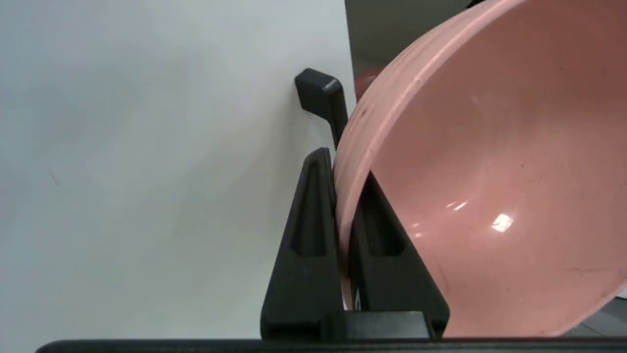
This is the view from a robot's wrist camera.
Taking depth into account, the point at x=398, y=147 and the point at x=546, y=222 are 9 cm apart.
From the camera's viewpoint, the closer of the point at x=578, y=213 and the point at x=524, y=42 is the point at x=524, y=42.
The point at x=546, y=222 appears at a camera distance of 16 cm.
